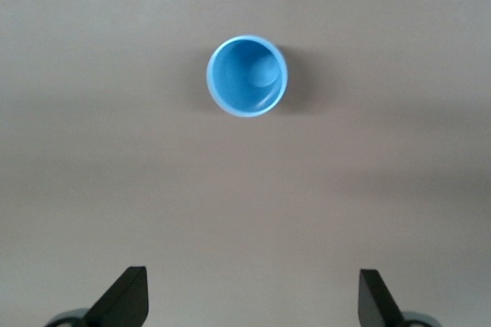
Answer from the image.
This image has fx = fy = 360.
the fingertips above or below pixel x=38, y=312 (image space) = above
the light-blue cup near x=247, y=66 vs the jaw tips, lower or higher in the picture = higher
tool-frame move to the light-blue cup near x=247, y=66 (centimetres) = left 2.8 / up 12.4 / forward 31.1
